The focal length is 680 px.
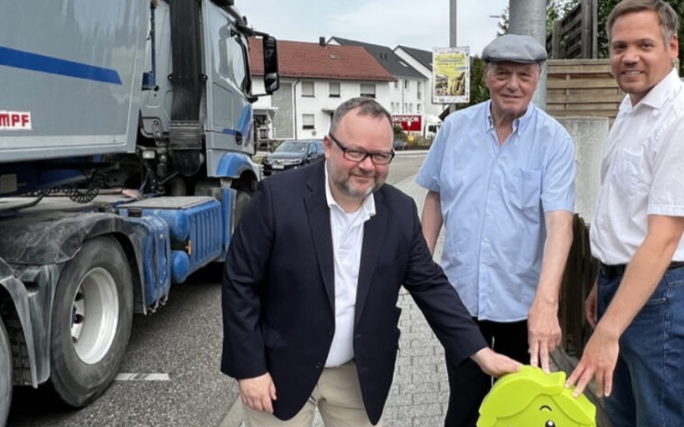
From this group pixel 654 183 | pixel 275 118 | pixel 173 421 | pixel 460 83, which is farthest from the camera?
pixel 275 118

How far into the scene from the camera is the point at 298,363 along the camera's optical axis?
215 centimetres

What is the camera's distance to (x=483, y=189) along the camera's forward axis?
265 cm

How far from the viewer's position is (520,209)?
2622 millimetres

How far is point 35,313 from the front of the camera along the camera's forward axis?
11.4 feet

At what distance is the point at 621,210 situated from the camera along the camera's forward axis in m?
2.21

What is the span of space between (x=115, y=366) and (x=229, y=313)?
2.65m

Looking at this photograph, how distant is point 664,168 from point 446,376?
2.96 m

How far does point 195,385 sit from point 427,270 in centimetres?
276

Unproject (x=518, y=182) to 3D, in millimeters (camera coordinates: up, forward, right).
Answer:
(116, 2606, 664)

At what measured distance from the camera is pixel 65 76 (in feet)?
12.9

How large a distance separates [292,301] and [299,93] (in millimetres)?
56358

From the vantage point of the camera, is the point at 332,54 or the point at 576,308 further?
the point at 332,54

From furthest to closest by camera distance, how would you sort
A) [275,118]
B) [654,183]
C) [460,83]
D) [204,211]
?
[275,118] → [460,83] → [204,211] → [654,183]

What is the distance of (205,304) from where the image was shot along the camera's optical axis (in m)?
6.78

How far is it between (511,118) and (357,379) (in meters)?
1.15

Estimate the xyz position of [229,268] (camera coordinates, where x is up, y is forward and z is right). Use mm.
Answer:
(-175, 2131, -358)

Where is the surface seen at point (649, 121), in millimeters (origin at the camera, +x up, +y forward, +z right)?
(283, 2141, 942)

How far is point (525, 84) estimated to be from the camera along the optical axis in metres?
2.54

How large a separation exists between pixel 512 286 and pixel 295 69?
56335 mm

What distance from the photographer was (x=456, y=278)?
275 cm

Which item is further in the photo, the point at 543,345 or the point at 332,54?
the point at 332,54

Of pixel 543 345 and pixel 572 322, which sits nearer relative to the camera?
pixel 543 345
